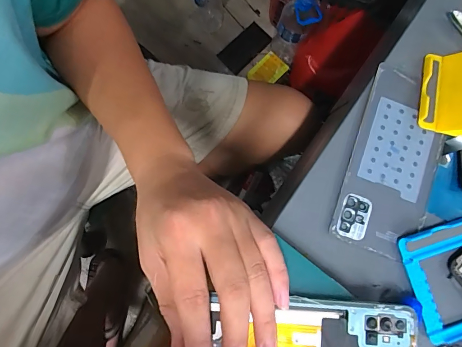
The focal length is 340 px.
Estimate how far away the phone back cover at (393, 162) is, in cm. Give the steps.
Edges: (414, 82), (365, 249)
Physical span: about 14.6 cm
Span in the image = sqrt((414 - 365)^2 + (249 - 82)^2) = 174 px
Distance = focal length * physical span / span in the image = 340 * 14.6 / 174 = 28.5 cm
